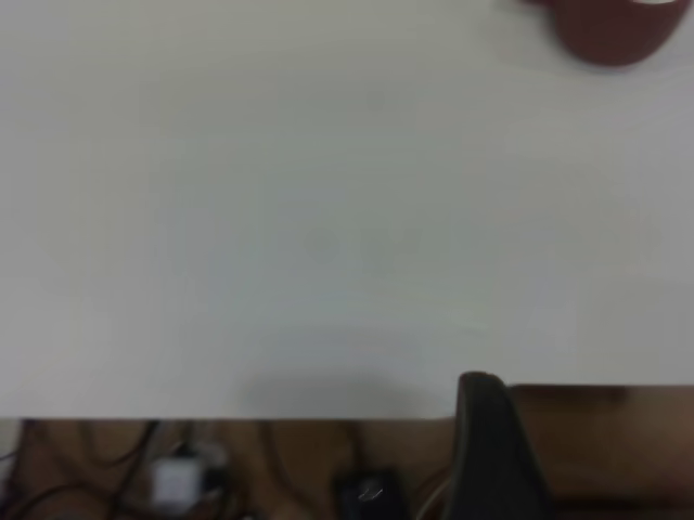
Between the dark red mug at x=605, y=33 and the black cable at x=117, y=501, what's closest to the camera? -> The dark red mug
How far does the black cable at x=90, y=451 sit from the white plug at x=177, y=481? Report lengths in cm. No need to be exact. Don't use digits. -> Seventeen centimetres
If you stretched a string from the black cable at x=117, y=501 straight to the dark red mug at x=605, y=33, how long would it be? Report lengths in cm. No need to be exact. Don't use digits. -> One hundred eleven centimetres
